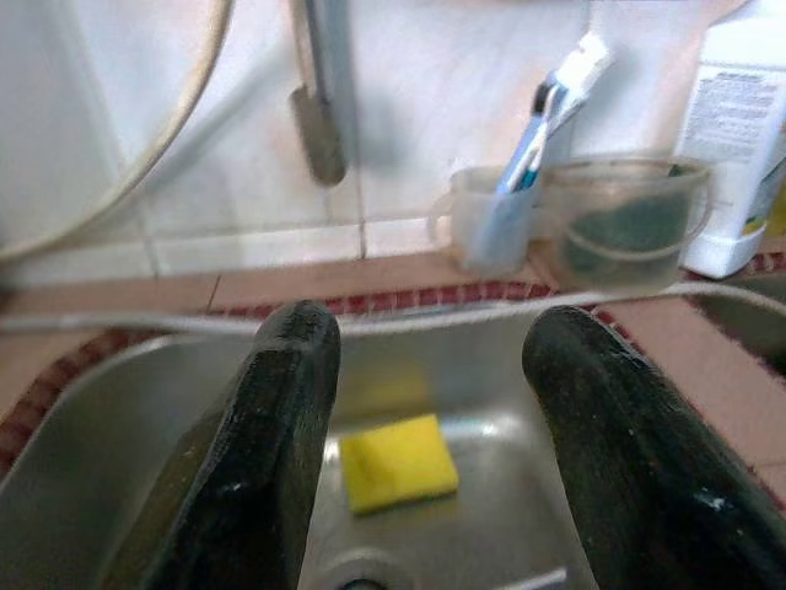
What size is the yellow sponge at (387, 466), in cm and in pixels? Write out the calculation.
Physical span ~ 9.2 cm
Opposite edges: (344, 477), (448, 451)
Apparent span = sqrt((448 - 344)**2 + (477 - 451)**2) = 107 px
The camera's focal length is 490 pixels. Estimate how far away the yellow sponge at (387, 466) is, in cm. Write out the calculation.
Distance from the camera = focal length * physical span / apparent span = 490 * 9.2 / 107 = 42.1 cm
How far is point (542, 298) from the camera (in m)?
0.395
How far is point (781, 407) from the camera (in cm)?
29.3
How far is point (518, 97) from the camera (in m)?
0.411
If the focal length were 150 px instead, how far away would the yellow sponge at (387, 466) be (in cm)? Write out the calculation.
Distance from the camera = focal length * physical span / apparent span = 150 * 9.2 / 107 = 12.9 cm
